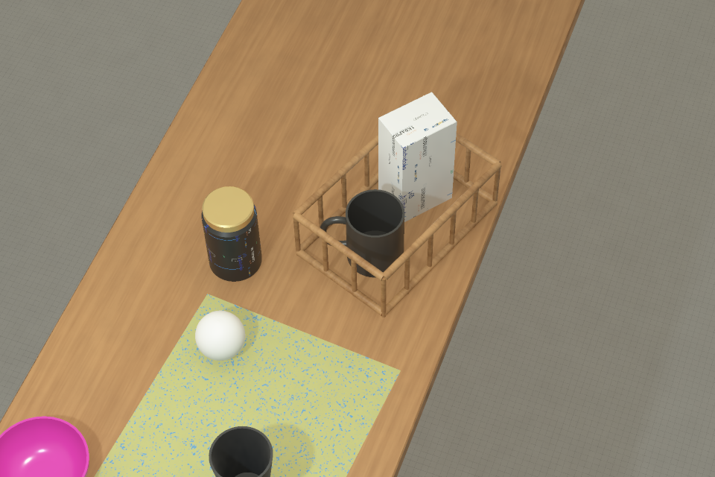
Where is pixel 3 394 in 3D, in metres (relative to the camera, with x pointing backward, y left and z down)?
(-2.898, 0.687, 0.303)

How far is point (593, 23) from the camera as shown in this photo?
343.4cm

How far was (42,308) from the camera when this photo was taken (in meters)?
3.009

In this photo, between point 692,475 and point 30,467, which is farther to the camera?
point 692,475

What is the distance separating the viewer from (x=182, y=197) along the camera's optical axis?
2163 mm

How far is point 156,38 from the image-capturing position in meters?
3.425

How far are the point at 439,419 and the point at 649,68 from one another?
3.333ft

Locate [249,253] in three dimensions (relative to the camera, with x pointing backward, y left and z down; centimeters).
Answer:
(-203.0, 14.7, 2.0)

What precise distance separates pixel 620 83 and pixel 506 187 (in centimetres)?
125.1

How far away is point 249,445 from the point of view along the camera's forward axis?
1.860m

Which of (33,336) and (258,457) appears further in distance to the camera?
(33,336)

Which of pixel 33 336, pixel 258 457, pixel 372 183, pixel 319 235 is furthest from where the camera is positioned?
pixel 33 336

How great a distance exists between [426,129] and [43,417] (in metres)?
0.628

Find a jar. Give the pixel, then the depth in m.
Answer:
(232,233), 1.983 m

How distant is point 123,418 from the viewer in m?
1.958

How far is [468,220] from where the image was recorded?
2133mm

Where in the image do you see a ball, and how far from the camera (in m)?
(220,335), 1.956 m

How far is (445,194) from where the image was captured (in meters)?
2.137

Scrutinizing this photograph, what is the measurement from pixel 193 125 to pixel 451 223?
0.445 meters
